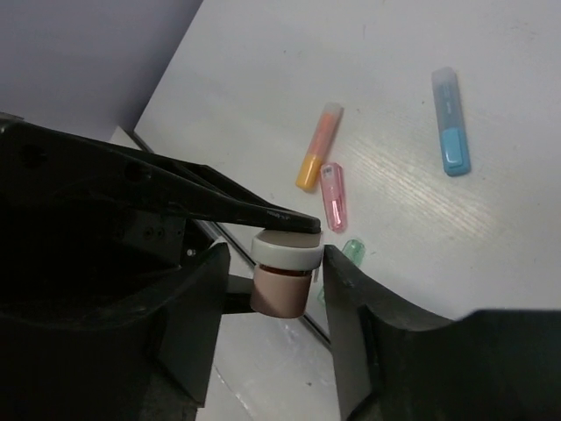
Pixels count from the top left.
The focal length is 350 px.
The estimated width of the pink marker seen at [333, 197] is 27 millimetres.
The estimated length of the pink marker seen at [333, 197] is 84 millimetres.
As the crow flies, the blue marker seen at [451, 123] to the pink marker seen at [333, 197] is 150 millimetres.
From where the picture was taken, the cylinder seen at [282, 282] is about 127 millimetres away.
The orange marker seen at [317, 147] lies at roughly 435 millimetres from the camera.
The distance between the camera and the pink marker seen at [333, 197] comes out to 414 millimetres.
